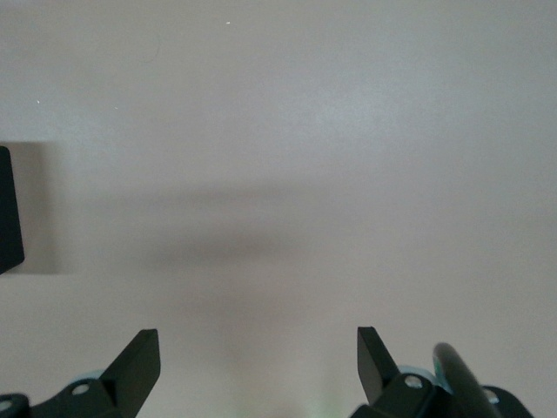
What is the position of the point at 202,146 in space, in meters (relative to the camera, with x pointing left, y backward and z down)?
(0.137, -0.591, -0.112)

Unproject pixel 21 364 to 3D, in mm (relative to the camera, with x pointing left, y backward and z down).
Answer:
(539, -694, 320)

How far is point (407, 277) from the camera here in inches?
24.25

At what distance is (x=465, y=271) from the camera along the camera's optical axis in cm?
60.8

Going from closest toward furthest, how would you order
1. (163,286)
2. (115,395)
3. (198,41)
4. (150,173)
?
(115,395) → (198,41) → (150,173) → (163,286)

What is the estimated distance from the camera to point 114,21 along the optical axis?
558 millimetres

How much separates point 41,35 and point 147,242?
396mm

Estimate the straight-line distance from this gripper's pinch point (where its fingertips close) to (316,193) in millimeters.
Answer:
447

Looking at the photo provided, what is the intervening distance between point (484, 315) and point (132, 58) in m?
0.779

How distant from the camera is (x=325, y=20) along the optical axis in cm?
54.2

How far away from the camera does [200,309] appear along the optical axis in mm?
649

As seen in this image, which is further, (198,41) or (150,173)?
(150,173)

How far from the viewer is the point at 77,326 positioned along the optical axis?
671 mm

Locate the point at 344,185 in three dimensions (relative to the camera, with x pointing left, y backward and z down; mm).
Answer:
(-111, -590, -43)

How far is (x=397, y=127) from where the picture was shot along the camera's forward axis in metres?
0.567

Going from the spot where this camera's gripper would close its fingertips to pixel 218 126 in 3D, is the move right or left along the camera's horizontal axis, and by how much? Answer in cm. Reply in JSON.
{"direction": "left", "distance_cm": 9.8}

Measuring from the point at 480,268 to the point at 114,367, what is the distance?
0.647 m

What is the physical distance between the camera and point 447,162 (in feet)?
1.883

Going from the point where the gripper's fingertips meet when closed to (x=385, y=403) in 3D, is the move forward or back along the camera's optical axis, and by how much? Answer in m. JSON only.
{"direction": "back", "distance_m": 0.069}

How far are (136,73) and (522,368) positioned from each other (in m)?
0.892

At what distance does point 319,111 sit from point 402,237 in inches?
10.49

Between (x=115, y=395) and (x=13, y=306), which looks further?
(x=13, y=306)

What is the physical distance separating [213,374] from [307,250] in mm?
321

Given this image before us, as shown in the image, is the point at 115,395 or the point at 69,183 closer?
the point at 115,395

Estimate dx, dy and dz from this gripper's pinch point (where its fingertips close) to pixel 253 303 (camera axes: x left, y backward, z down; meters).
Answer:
(0.041, -0.478, 0.118)

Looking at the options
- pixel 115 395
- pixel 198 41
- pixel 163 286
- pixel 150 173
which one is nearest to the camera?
pixel 115 395

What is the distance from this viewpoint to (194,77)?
1.867 feet
